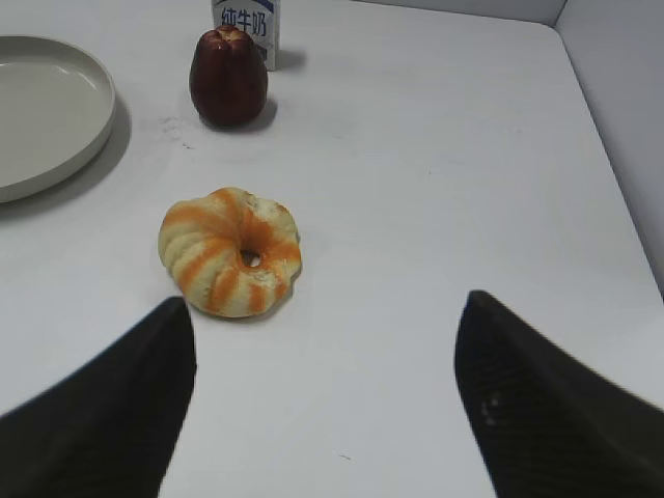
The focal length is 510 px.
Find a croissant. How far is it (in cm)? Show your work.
Location: (230, 266)
Edge pixels: (170, 275), (298, 233)
Size in the image = sqrt((298 - 170)**2 + (275 - 233)**2) = 135 px
Real size ~ 9.7 cm
Distance = focal length * real size / size in the image = 510 * 9.7 / 135 = 36.6 cm
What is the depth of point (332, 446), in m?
0.310
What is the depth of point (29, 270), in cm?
37.0
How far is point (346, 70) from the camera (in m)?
0.546
